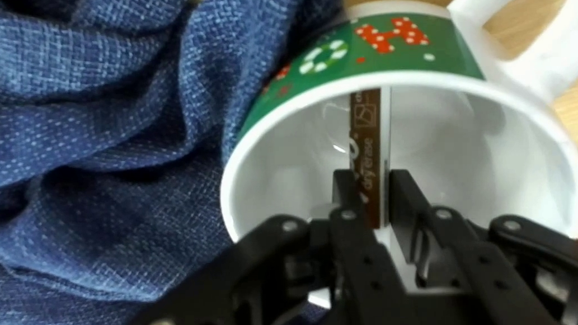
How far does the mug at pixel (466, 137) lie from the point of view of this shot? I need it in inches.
7.6 in.

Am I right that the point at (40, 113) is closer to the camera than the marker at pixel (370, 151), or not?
No.

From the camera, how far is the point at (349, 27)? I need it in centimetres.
12.9 cm.

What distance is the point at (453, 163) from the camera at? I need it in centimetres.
19.7 cm.

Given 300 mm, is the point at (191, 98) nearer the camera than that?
Yes.

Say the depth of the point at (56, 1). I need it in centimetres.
19.1 cm.

